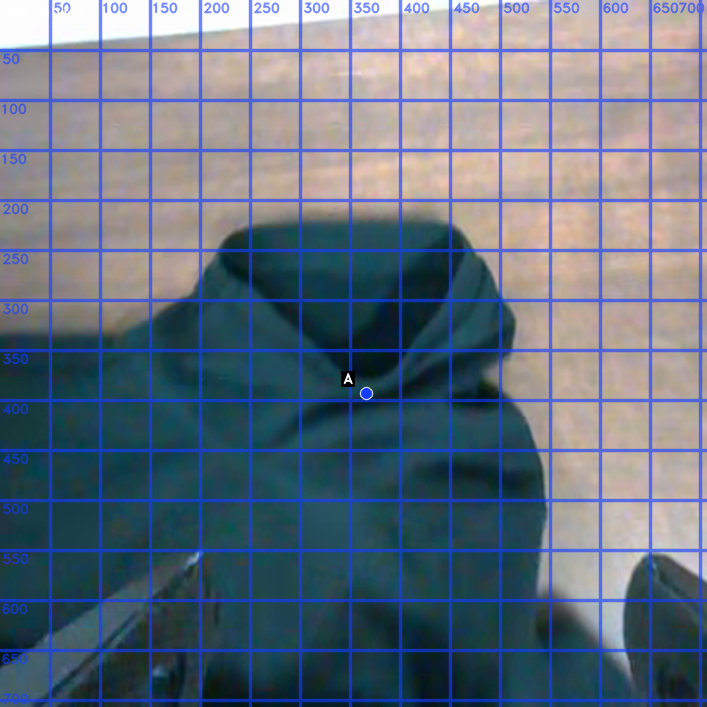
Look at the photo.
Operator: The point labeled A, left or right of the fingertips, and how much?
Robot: Left by 0.024m
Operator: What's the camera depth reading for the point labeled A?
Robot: 0.277m
